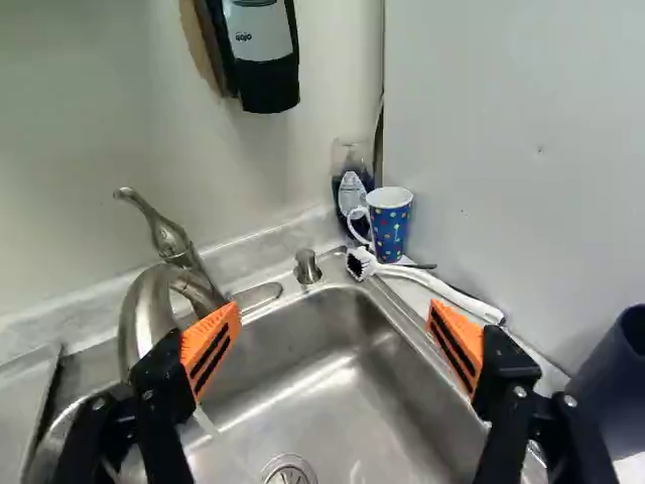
direct distance point (x=62, y=240)–the polka-dot mug @ (x=389, y=224):
21 inches.
depth at point (x=96, y=111):
13 inches.
extra camera distance the white dish brush @ (x=443, y=286) compared to the faucet @ (x=152, y=301):
8 inches.
the sink @ (x=333, y=373) depth (from camera):
21 inches.
depth to the short metal pump @ (x=307, y=268):
19 inches.
camera range to the polka-dot mug @ (x=389, y=224):
18 inches.
deeper of point (x=471, y=312) and the wall soap dispenser @ (x=263, y=51):
Point (x=471, y=312).
